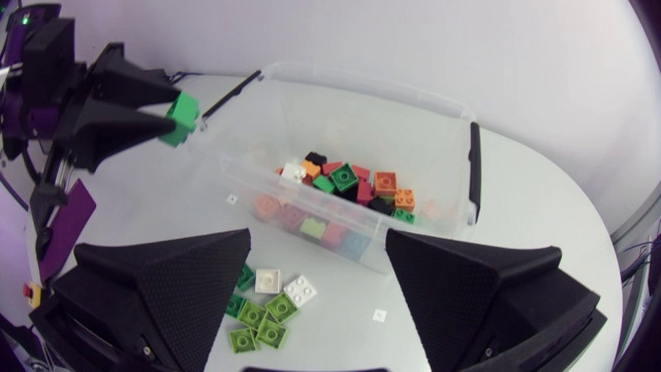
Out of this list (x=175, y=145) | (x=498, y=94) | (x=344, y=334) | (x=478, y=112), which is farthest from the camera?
(x=478, y=112)

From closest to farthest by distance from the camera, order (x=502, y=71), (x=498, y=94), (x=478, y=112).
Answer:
(x=502, y=71) → (x=498, y=94) → (x=478, y=112)

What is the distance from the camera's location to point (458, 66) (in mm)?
409

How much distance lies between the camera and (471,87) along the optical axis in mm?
427

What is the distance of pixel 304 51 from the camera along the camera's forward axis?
0.535m

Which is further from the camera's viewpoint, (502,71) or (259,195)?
(502,71)

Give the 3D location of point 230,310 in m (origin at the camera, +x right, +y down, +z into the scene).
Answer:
(-0.117, 0.176, 0.251)

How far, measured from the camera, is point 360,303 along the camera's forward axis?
0.269 m

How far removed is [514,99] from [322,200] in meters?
0.534

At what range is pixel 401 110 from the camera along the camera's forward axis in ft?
0.899

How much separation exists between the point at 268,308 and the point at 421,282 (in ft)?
0.795

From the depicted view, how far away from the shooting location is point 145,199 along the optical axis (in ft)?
1.279

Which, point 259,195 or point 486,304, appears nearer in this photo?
point 486,304

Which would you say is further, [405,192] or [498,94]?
[498,94]

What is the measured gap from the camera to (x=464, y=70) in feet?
1.341

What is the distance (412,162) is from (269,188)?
0.713 ft

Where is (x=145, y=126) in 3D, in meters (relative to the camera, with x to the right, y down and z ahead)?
(-0.119, -0.032, 0.124)

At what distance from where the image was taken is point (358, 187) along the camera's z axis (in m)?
0.341

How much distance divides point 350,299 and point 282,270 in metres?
0.101

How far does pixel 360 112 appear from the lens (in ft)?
0.994

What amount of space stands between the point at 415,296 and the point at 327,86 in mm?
280

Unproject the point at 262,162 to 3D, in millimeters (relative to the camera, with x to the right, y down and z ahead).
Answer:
(-88, -17, 349)

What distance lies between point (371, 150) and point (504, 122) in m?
0.404
